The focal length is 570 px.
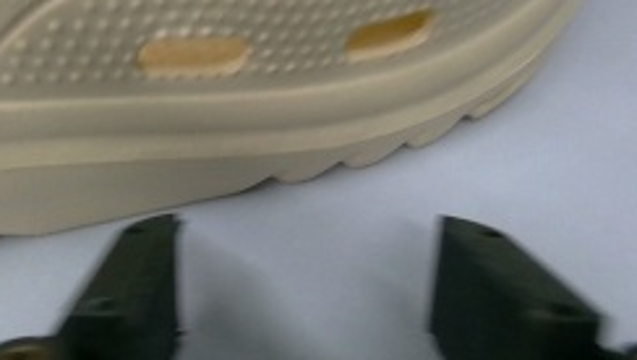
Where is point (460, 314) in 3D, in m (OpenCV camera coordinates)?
(0.021, 0.020, 0.087)

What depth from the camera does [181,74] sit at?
4.04 inches

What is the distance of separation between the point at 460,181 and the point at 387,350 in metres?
0.046

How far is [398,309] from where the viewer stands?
0.406ft

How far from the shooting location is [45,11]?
0.280ft

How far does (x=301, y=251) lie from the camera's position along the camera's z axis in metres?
0.129

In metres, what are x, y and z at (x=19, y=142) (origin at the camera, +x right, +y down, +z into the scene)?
(-0.055, -0.007, 0.100)

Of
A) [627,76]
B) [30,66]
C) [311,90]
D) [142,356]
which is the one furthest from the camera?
[627,76]

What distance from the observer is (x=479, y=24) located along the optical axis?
0.408 ft

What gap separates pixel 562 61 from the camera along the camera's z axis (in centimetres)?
16.3

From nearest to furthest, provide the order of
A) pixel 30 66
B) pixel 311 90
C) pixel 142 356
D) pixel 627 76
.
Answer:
pixel 142 356, pixel 30 66, pixel 311 90, pixel 627 76

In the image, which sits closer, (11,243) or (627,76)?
(11,243)

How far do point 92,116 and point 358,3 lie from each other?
2.06 inches

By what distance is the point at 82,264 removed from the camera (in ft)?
0.409

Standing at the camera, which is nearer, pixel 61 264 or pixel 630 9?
pixel 61 264

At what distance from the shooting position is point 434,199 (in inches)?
5.46

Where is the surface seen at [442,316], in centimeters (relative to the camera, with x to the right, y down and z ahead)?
(2.0, 2.2, 9.3)

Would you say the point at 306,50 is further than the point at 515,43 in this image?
No

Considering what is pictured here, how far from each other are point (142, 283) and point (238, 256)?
54mm

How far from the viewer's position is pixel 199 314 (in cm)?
12.0

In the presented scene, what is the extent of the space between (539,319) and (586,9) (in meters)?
0.132

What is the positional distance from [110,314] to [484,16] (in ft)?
0.316
